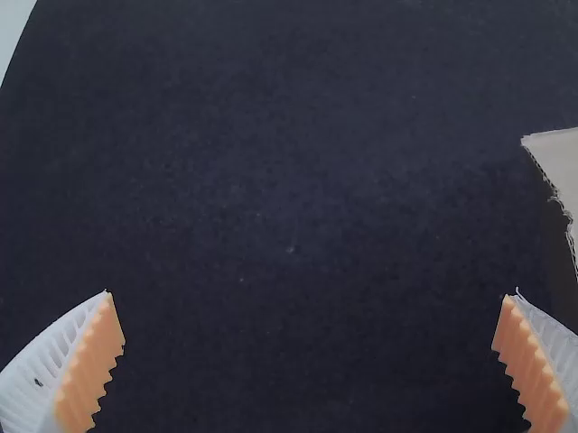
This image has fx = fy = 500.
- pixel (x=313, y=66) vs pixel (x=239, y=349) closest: pixel (x=239, y=349)
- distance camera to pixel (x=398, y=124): 36.1 cm
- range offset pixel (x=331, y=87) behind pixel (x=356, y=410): 11.2 cm
